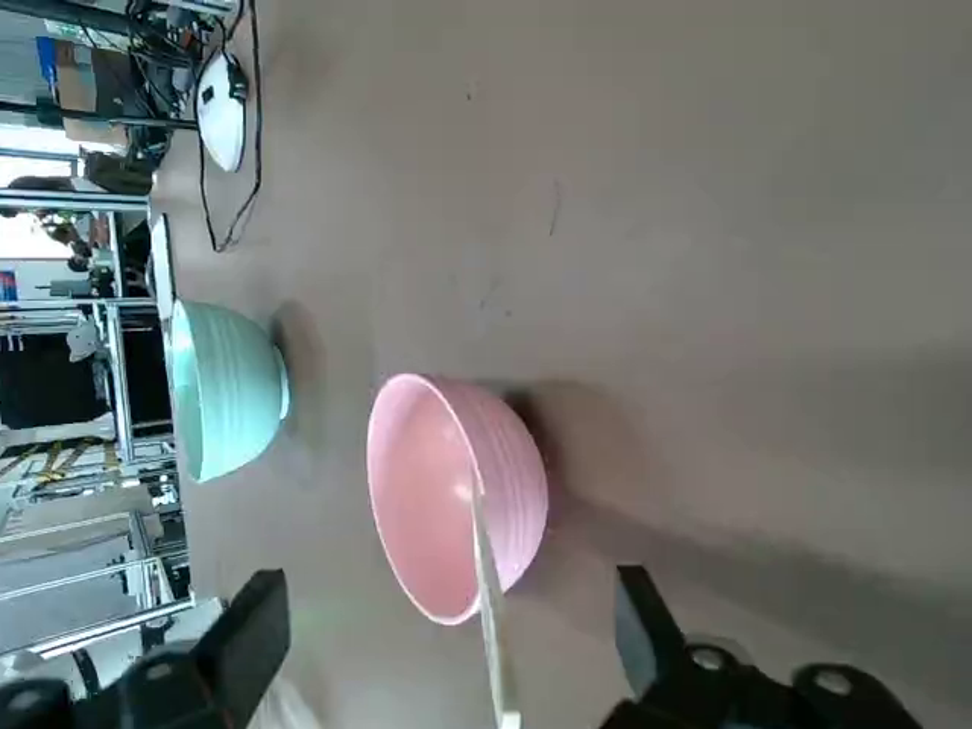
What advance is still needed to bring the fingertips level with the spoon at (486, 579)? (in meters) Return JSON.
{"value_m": 0.032}

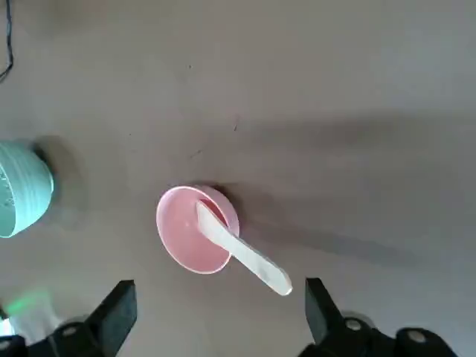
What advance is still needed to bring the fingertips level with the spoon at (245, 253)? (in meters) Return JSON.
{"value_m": 0.147}

